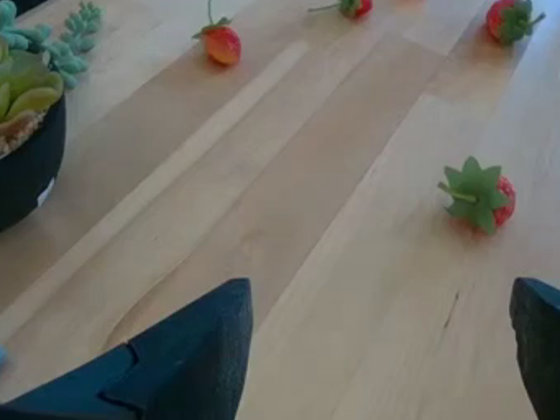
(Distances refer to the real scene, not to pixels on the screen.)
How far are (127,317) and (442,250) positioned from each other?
6.32 inches

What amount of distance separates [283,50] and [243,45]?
0.027 meters

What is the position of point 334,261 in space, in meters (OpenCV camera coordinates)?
(0.028, 0.026, 0.267)

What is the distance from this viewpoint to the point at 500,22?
0.386 metres

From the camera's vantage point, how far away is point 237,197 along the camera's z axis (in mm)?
284

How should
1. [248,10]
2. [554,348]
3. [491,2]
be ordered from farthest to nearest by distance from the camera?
1. [491,2]
2. [248,10]
3. [554,348]

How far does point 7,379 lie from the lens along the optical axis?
0.217 metres

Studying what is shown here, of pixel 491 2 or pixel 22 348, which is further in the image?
pixel 491 2

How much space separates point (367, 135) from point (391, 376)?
150 mm

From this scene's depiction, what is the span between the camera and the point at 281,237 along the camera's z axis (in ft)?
0.893

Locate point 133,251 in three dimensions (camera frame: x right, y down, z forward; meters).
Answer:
(-0.068, 0.020, 0.257)

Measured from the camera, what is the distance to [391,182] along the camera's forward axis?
0.992ft

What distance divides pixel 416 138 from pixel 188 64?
15.1 centimetres

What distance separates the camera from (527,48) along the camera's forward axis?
0.401 metres

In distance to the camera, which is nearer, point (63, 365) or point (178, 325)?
point (178, 325)

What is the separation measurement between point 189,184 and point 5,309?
4.03 inches

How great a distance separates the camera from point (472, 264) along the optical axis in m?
0.274

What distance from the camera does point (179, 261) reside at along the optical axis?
25.7cm

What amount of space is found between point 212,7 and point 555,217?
26.9 centimetres

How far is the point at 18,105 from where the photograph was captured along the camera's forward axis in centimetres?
21.0

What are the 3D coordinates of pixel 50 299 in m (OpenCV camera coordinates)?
(-0.099, 0.039, 0.239)

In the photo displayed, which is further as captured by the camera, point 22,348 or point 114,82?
point 114,82

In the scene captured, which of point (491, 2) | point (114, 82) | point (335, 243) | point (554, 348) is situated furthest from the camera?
point (491, 2)
